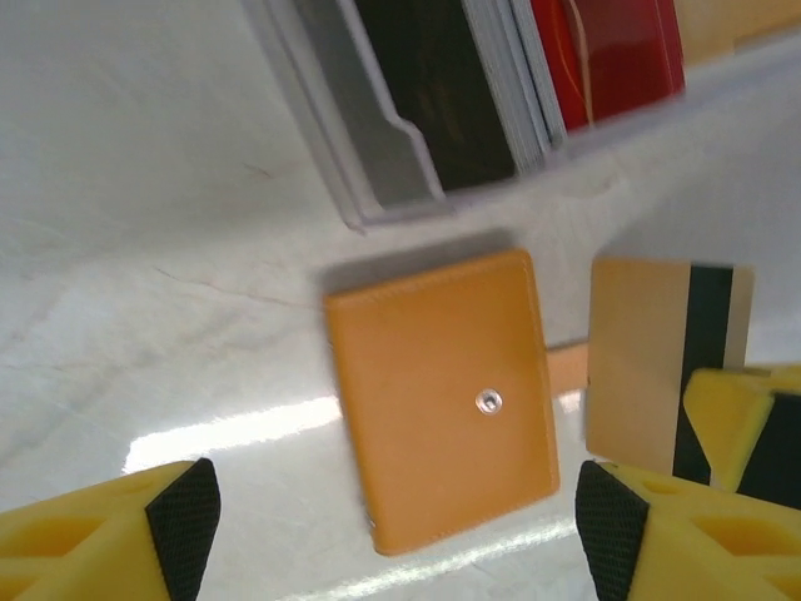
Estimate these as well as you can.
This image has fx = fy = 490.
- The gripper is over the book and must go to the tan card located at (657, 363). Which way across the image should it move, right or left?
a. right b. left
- a
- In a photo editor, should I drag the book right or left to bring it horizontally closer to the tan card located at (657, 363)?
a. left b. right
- b
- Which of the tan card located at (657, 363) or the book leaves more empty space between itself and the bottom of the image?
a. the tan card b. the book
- b
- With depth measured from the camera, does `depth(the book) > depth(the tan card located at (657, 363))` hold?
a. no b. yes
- a
